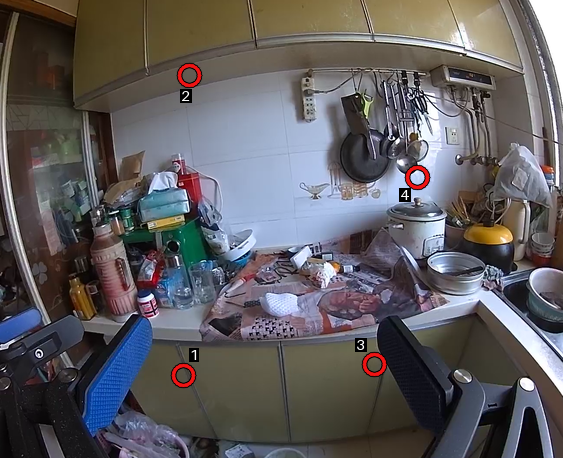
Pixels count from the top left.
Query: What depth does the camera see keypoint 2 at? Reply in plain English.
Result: It's roughly 33.6 inches from the lens.
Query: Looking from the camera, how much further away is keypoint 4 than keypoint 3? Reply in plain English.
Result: 14.2 inches, approximately.
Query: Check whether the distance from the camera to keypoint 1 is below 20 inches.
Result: No.
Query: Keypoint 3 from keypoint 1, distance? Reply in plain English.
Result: Best guess: 24.9 inches.
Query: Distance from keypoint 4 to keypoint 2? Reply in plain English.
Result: approx 41.2 inches
